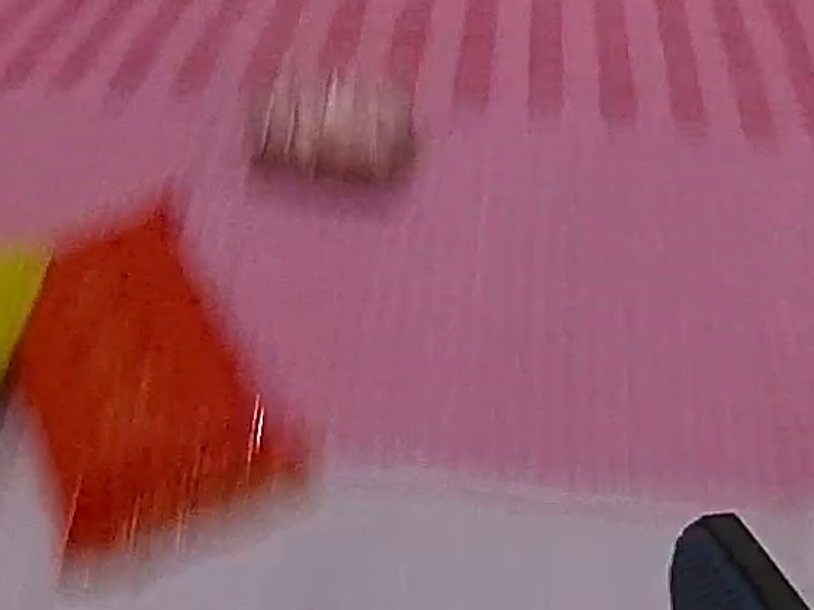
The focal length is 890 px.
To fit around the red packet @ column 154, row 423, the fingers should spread 52 mm.
